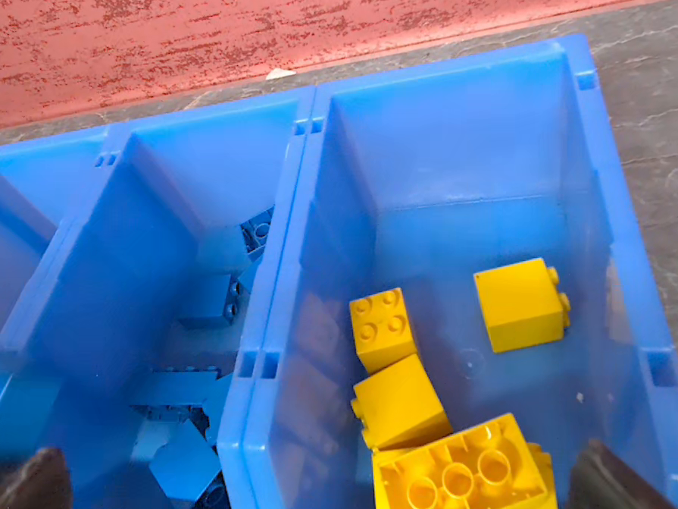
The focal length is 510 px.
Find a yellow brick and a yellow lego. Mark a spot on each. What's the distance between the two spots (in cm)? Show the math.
Yellow brick: at (399, 406), depth ≈ 26.3 cm
Yellow lego: at (526, 306), depth ≈ 27.3 cm
Difference across the image ≈ 8.4 cm
Depth difference = 27.3 - 26.3 = 1.0 cm
Straight-line distance = √(difference across the image² + depth difference²) = √(8.4² + 1.0²) = 8.5 cm
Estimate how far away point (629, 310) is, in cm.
17.9
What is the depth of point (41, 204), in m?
0.454
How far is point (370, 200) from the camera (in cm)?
35.9
